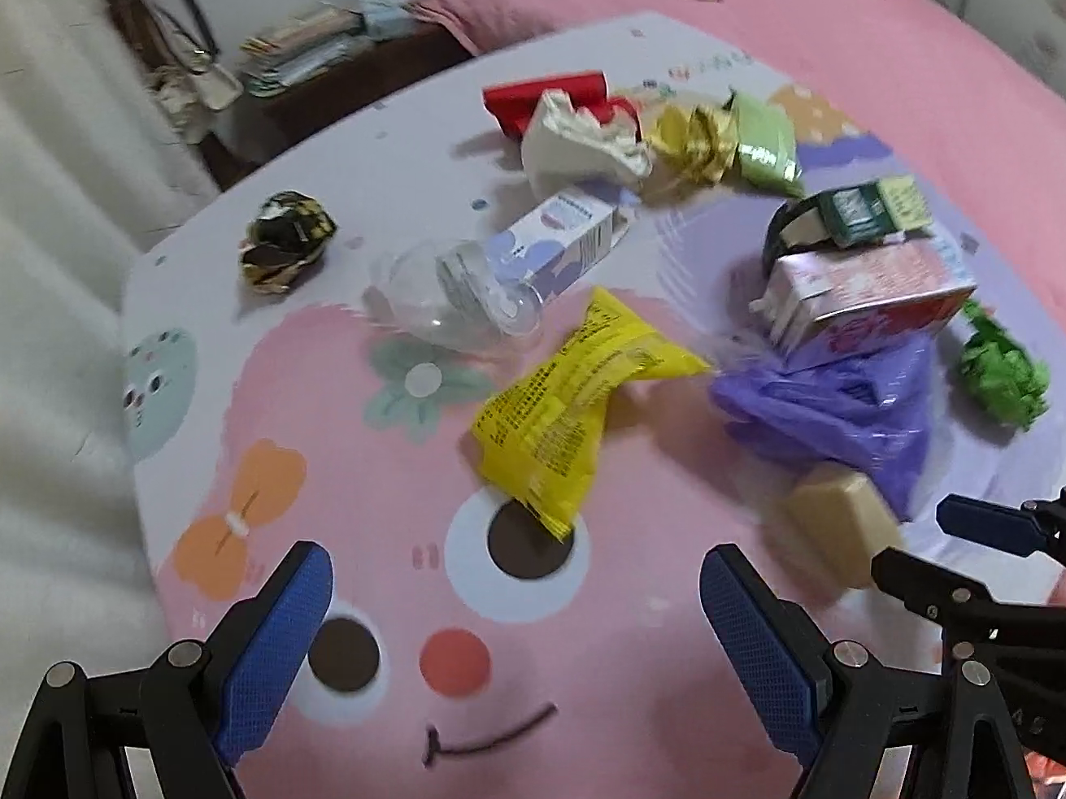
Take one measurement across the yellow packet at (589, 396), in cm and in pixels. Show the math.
Actual span ~ 9.8 cm
Opposite edges: (507, 496), (649, 325)
Span in the image = sqrt((649 - 507)**2 + (496 - 325)**2) = 222 px
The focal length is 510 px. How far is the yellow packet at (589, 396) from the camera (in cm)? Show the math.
Depth = focal length * actual span / span in the image = 510 * 9.8 / 222 = 22.5 cm
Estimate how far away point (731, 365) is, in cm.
22.8
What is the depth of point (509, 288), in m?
0.242
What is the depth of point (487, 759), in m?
0.172
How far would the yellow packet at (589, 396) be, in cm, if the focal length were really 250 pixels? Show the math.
Depth = focal length * actual span / span in the image = 250 * 9.8 / 222 = 11.0 cm
